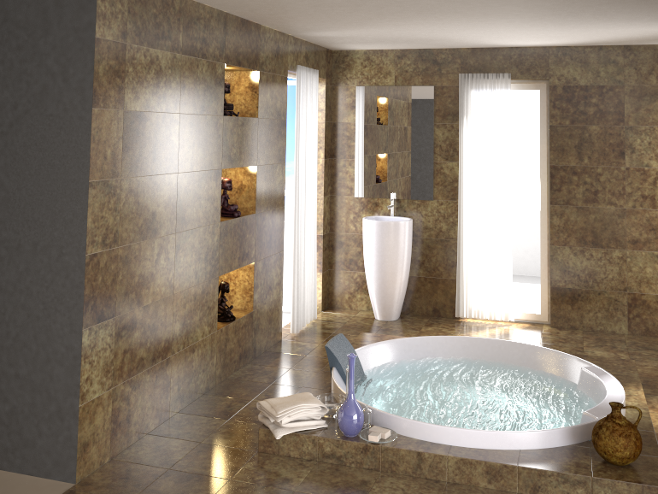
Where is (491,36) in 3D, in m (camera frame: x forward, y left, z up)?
(5.85, -1.34, 1.70)

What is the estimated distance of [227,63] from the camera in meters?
4.96

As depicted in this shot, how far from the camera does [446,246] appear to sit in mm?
7029

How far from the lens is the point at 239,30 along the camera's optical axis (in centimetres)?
508

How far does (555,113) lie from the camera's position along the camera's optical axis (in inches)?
257

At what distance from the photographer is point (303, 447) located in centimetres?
417

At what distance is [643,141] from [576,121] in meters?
0.58

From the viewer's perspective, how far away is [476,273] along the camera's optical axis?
22.8 feet

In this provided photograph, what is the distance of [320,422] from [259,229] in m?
1.88

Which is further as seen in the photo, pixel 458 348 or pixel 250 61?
pixel 458 348

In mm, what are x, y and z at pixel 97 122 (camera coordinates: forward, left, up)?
(3669, 1157, 613)

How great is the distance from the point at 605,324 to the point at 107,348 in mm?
4438

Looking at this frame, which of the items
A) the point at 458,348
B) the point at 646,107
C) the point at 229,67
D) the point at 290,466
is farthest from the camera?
the point at 646,107

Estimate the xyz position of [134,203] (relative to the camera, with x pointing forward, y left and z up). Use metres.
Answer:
(4.07, 1.05, 0.24)

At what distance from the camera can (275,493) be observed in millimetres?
3817

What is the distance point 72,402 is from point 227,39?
2.44m

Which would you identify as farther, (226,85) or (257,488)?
(226,85)

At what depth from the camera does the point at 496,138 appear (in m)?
6.73

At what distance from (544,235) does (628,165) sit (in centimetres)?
97

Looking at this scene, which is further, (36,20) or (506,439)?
(506,439)

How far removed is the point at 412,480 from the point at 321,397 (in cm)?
77

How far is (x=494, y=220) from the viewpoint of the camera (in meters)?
6.82

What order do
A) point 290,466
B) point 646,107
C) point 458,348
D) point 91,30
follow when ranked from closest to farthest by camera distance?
point 91,30, point 290,466, point 458,348, point 646,107
